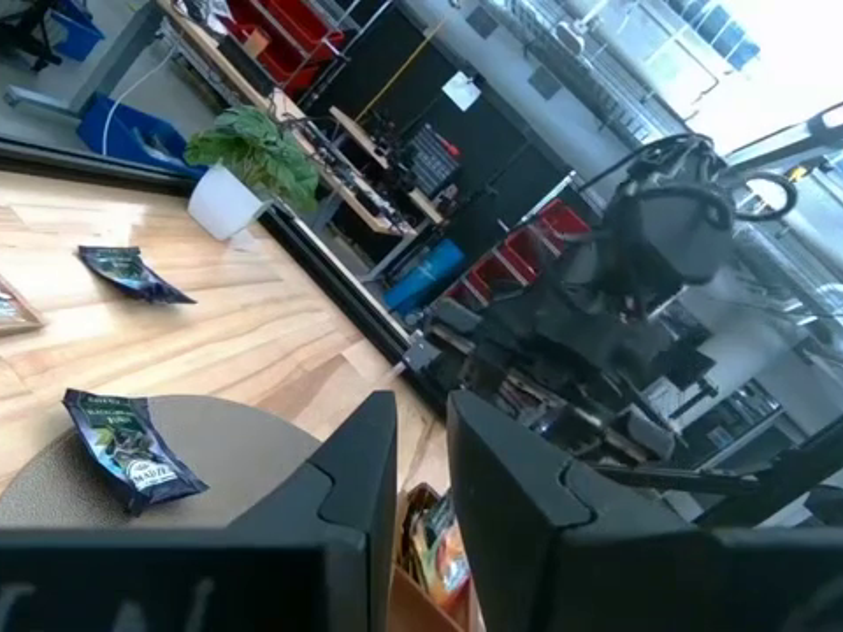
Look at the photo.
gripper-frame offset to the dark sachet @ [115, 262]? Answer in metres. Shift 0.207m to the left, 0.050m down and 0.324m forward.
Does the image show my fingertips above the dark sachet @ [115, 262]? No.
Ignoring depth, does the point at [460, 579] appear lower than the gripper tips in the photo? Yes.
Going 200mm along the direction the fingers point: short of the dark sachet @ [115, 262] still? Yes.
